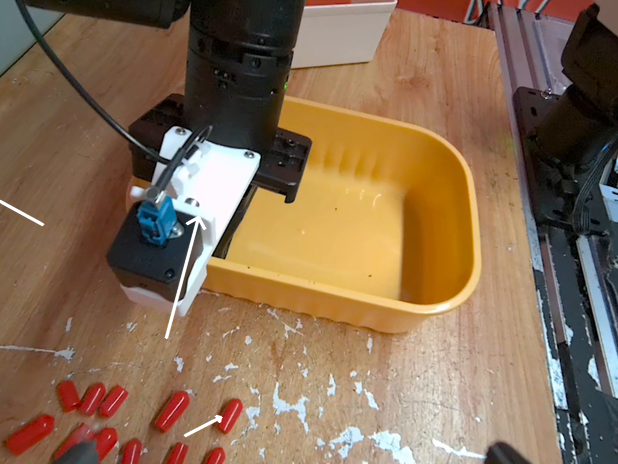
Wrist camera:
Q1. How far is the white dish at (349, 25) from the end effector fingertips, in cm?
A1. 44.9

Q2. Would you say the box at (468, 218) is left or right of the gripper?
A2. right

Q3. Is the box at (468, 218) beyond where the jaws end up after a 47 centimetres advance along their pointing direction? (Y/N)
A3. N

